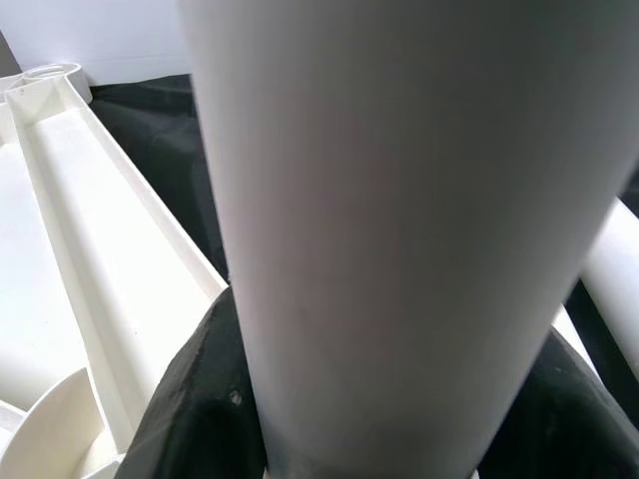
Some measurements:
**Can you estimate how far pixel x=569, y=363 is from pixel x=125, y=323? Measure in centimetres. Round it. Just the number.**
17

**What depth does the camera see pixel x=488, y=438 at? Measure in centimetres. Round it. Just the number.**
6

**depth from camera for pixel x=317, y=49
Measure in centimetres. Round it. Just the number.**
4

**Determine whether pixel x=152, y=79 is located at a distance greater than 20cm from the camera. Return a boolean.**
True

